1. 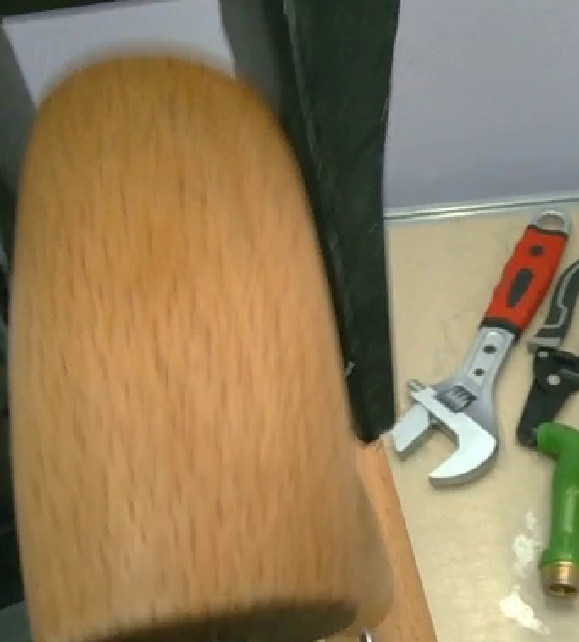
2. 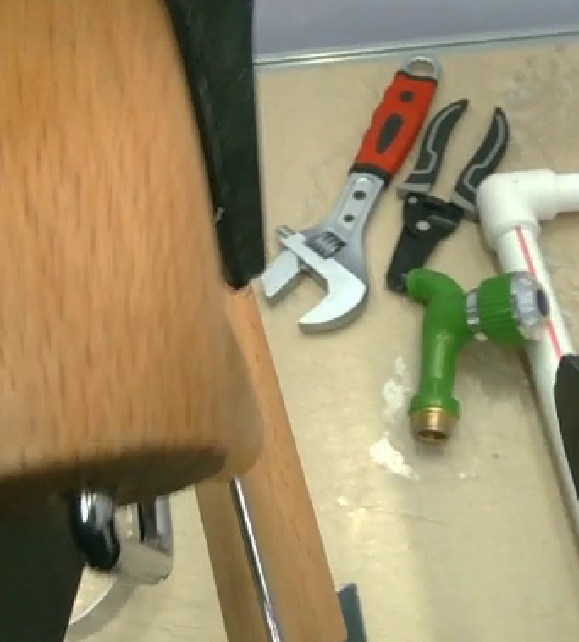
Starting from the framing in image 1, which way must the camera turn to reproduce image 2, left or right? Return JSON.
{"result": "right"}
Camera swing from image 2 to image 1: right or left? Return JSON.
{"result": "left"}
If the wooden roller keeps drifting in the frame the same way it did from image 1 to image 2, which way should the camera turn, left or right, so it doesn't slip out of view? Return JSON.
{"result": "left"}
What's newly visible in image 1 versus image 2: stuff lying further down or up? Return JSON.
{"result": "up"}
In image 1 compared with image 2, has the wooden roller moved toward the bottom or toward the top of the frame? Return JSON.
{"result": "toward the bottom"}
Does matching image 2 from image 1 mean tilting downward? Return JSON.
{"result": "yes"}
